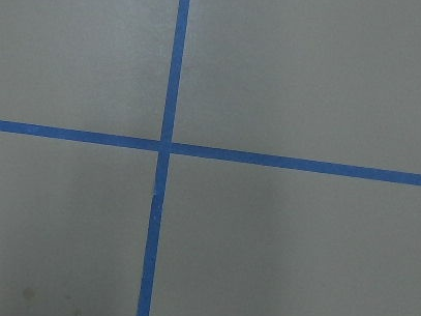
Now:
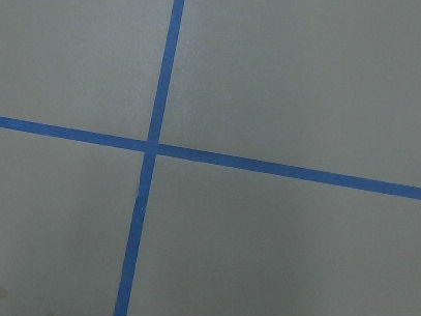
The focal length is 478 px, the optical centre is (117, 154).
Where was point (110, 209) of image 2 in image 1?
[128, 209]
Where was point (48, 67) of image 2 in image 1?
[59, 72]
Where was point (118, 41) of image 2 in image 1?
[127, 43]
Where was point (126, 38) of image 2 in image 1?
[135, 39]
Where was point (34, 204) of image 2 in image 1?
[55, 207]
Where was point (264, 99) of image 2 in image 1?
[271, 95]
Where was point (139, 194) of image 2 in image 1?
[155, 192]
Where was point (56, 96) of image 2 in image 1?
[69, 100]
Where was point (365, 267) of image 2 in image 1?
[373, 253]
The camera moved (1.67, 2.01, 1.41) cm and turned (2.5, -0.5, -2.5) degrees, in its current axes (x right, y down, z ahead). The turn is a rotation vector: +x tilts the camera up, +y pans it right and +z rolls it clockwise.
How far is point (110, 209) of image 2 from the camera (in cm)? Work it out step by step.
Same point in image 1: (128, 209)
Lens distortion: small
With the camera's turn undone = (128, 209) rotated by (-2.5, 0.5, 2.5) degrees = (129, 231)
Shift in y = 231 - 209 = 22 px
Pixels from centre = 231 - 154 = 77 px
Depth = (focal length * move down - pixels from centre * move ahead) / shift = (478 * 2.01 - 77 * 1.41) / 22 = (960.78 - 108.57) / 22 = 852.21 / 22 = 38.7 cm
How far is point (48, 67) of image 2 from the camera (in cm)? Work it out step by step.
Same point in image 1: (59, 72)
Lens distortion: small
With the camera's turn undone = (59, 72) rotated by (-2.5, 0.5, 2.5) degrees = (67, 91)
Shift in y = 91 - 67 = 24 px
Pixels from centre = 91 - 154 = -63 px
Depth = (focal length * move down - pixels from centre * move ahead) / shift = (478 * 2.01 - (-63) * 1.41) / 24 = (960.78 - (-88.83)) / 24 = 1049.61 / 24 = 43.7 cm
